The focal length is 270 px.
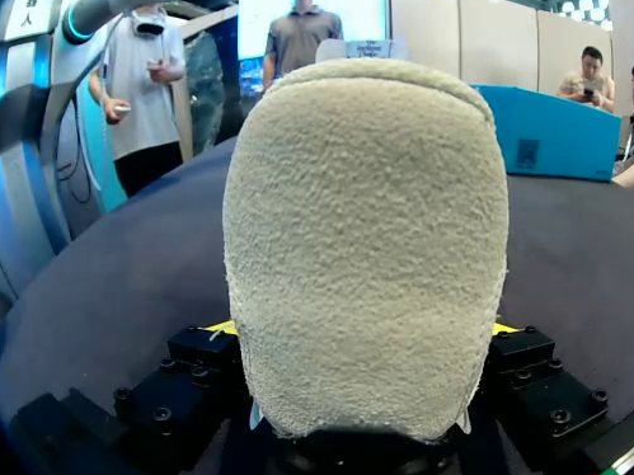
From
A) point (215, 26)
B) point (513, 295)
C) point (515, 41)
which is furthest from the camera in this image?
point (215, 26)

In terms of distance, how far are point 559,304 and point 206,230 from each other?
312 millimetres

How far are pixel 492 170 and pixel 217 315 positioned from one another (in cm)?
16.6

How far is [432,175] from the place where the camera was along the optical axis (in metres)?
0.05

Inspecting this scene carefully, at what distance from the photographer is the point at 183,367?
2.73 inches

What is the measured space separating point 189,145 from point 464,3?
283.7cm

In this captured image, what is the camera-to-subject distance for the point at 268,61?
135.9 centimetres

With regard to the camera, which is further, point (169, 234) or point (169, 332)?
point (169, 234)

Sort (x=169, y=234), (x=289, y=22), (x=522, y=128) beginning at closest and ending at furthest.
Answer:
(x=169, y=234)
(x=522, y=128)
(x=289, y=22)

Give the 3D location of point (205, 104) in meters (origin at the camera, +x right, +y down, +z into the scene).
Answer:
(-1.110, -1.209, 2.161)

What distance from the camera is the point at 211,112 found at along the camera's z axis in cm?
216.9

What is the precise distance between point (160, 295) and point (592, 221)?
1.458 ft

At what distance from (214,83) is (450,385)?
2.65m

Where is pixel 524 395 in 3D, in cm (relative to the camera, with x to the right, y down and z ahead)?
(4.9, 4.2, 4.4)

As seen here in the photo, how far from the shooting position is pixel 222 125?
2.17 meters

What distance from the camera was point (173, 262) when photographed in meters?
0.22

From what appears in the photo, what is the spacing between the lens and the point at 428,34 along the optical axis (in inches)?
57.07

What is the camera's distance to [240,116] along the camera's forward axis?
82.77 inches

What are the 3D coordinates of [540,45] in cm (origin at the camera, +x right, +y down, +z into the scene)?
(186.5, -168.2, 123.5)

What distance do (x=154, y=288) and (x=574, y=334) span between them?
0.30 m

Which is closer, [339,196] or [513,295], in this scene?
[339,196]

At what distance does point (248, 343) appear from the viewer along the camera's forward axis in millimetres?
67
